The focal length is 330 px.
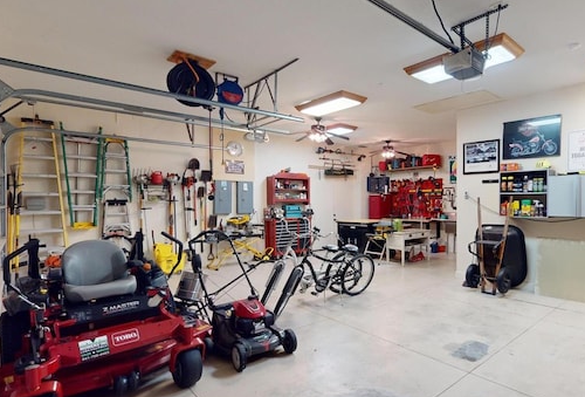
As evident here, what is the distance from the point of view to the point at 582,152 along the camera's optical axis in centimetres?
429

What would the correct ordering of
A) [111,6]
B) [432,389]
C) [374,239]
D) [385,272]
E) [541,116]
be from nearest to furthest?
[432,389]
[111,6]
[541,116]
[385,272]
[374,239]

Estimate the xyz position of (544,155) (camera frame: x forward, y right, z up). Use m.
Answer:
(4.61, 3.67, 0.63)

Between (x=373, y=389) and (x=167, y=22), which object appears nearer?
(x=373, y=389)

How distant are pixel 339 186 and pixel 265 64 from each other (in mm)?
6248

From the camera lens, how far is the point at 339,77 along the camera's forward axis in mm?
4361

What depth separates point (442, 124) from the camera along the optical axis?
22.6ft

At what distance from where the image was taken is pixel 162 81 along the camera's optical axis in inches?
179

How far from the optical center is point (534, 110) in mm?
4768

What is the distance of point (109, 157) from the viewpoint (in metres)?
5.99

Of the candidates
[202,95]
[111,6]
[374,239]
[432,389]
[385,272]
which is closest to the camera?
[432,389]

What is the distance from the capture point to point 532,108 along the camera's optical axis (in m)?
4.79

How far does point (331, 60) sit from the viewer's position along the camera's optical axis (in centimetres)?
383

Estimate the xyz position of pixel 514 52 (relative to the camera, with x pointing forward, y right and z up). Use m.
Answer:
(3.24, 2.22, 1.46)

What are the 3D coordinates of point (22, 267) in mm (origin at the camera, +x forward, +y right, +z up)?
(5179, -4045, -1055)

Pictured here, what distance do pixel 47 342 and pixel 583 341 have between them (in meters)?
4.53

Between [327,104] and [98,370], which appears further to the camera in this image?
[327,104]

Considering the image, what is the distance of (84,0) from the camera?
2818 mm

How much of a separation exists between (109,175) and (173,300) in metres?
4.02

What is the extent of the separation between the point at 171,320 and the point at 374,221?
5.75 meters

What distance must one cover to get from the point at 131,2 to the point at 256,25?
1.02 m

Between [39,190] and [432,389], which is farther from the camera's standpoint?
[39,190]

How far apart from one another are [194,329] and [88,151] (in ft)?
15.2
